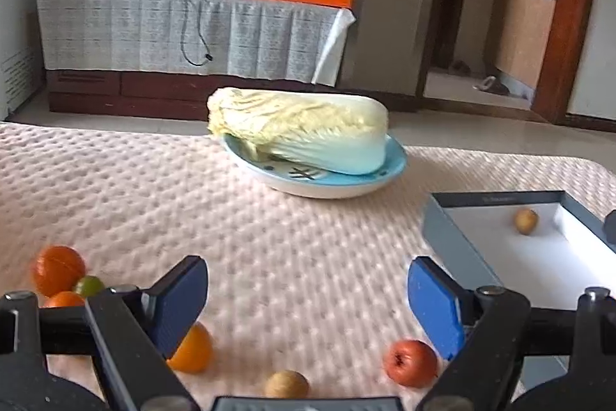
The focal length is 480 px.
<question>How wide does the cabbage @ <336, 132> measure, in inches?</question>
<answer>About 2.9 in.</answer>
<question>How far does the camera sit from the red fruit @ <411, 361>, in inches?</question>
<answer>About 10.3 in.</answer>
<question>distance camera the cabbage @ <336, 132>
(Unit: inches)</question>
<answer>About 19.5 in.</answer>
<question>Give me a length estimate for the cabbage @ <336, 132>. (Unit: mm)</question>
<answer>About 195 mm.</answer>
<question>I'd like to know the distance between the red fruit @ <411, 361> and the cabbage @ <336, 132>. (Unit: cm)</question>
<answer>About 27.7 cm.</answer>
